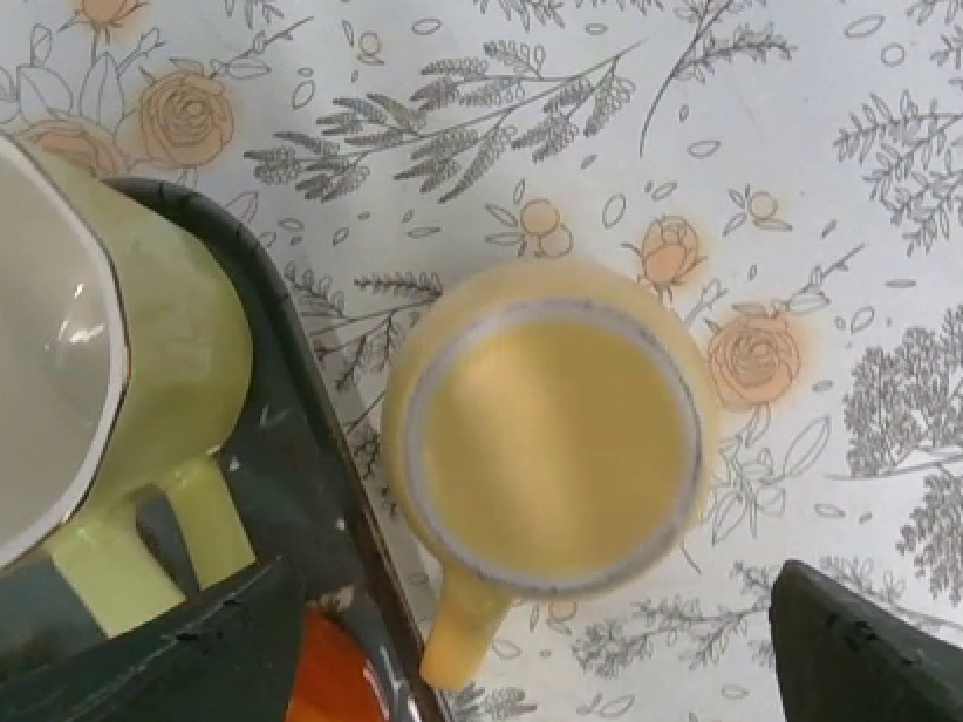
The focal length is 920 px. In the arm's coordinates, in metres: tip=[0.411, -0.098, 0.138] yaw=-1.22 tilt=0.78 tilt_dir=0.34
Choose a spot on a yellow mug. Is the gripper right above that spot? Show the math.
Yellow mug: pixel (551, 404)
Where the gripper would land: (530, 555)
Error right in the image: about 0.003 m
Error up in the image: about 0.029 m
Image right, in the arm's axes = (cos(yaw), sin(yaw)) = (cos(-1.22), sin(-1.22)) = (0.344, -0.939)
Image up, in the arm's axes = (-sin(yaw), cos(yaw)) = (0.939, 0.344)
Move = error right * image right + error up * image up = 0.003 * (0.344, -0.939) + 0.029 * (0.939, 0.344) = (0.028, 0.007) m
Goal = tip + move = (0.411, -0.098) + (0.028, 0.007) = (0.439, -0.091) m
Length of the move = sqrt(0.028^2 + 0.007^2) = 0.029 m
Lined up (within 0.02 m)? 0.029 >= 0.02, so no
